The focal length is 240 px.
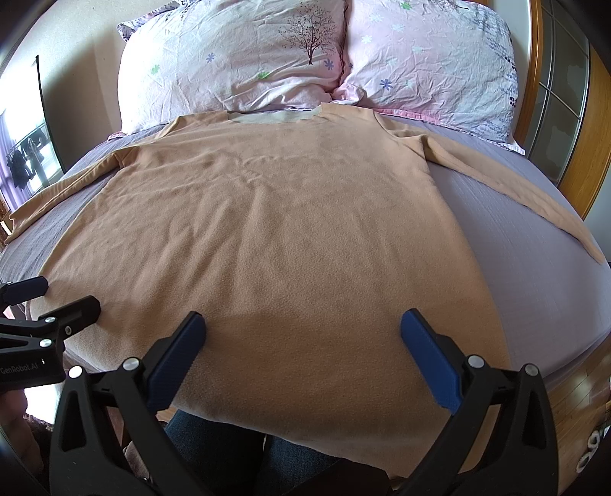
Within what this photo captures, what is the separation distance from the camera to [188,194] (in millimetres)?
202

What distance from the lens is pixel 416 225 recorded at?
0.546 feet

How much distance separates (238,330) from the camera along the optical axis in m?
0.114

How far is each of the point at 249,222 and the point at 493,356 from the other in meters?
0.188

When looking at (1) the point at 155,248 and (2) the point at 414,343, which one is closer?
(2) the point at 414,343

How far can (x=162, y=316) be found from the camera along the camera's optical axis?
11.6 cm

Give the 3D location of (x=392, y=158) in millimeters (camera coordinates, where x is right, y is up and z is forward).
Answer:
(102, 105, 245)

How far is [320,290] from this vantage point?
13.1cm

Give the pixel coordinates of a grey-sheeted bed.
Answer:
[526, 275]

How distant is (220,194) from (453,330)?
20.5 cm

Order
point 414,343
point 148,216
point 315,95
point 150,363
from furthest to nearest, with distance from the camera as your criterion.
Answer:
point 315,95, point 148,216, point 414,343, point 150,363

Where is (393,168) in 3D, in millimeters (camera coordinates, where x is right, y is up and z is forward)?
(96, 87, 231)

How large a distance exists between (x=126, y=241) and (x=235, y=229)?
0.336 feet

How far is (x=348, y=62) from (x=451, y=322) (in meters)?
0.523

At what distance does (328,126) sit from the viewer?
32.0cm

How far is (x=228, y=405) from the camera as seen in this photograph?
8.7cm

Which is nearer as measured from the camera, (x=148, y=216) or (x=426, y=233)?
(x=426, y=233)

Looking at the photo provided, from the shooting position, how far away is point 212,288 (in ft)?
0.430
